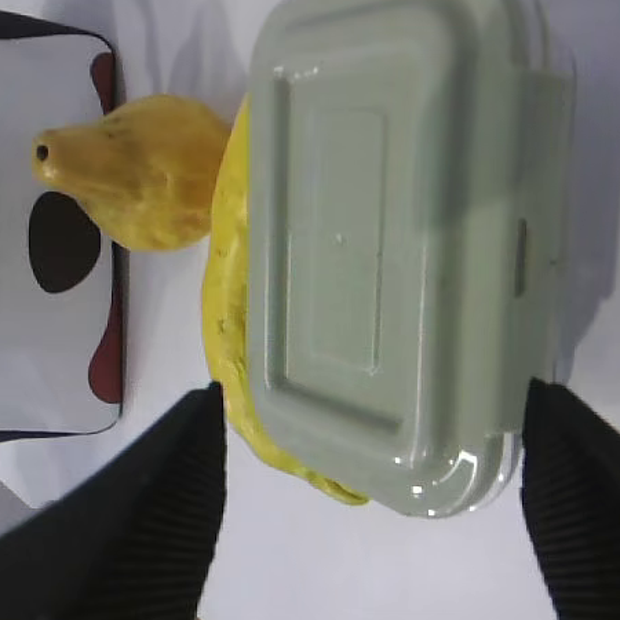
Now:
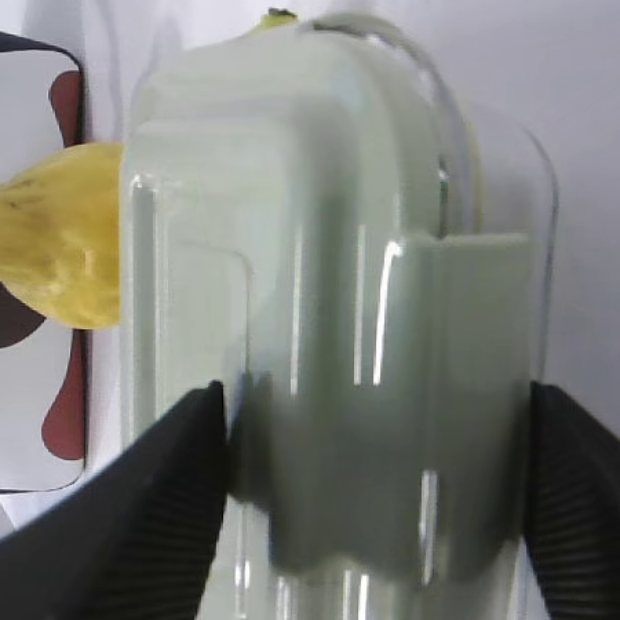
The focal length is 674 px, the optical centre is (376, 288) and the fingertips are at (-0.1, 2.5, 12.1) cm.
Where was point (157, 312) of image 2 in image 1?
[292, 179]
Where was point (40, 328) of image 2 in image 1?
[90, 275]
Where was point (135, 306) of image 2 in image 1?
[272, 176]
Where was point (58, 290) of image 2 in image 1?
[143, 209]
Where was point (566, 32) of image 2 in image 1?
out of view
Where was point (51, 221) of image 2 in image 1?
[140, 148]
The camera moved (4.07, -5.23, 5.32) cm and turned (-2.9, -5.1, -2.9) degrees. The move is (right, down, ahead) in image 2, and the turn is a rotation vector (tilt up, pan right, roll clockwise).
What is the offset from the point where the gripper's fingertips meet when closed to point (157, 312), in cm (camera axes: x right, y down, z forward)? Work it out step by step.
In image 1: (292, 179)
Lens distortion: small
With the camera's turn undone = (292, 179) rotated by (2.9, 5.1, 2.9) degrees = (358, 142)
Disparity in x = 358 - 157 = 201 px
Pixels from centre = 358 - 376 = -18 px
Depth = (focal length * move right - pixels from centre * move ahead) / disparity = (674 * 4.07 - (-18) * 5.32) / 201 = (2743.18 - (-95.76)) / 201 = 2838.94 / 201 = 14.1 cm
Right of the camera = (x - centre x) * depth / focal length = (157 - 376) * 14.1 / 674 = -4.6 cm
Down from the camera = (y - centre y) * depth / focal length = (312 - 288) * 14.1 / 674 = 0.5 cm
Offset = (right, down, depth) - fingertips = (-4.6, 0.5, 14.1) - (-0.1, 2.5, 12.1) = (-4.5, -2.0, 2.0) cm
Would the fingertips close on that exact spot? no
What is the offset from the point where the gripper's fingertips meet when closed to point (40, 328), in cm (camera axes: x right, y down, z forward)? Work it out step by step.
In image 1: (90, 275)
Lens distortion: small
With the camera's turn undone = (90, 275) rotated by (2.9, 5.1, 2.9) degrees = (160, 229)
Disparity in x = 160 - 40 = 120 px
Pixels from centre = 160 - 376 = -216 px
Depth = (focal length * move right - pixels from centre * move ahead) / disparity = (674 * 4.07 - (-216) * 5.32) / 120 = (2743.18 - (-1149.12)) / 120 = 3892.3 / 120 = 32.4 cm
Right of the camera ≈ -16.0 cm
Down from the camera ≈ 1.9 cm
Offset = (right, down, depth) - fingertips = (-16.0, 1.9, 32.4) - (-0.1, 2.5, 12.1) = (-15.9, -0.6, 20.3) cm
Would the fingertips close on that exact spot? no
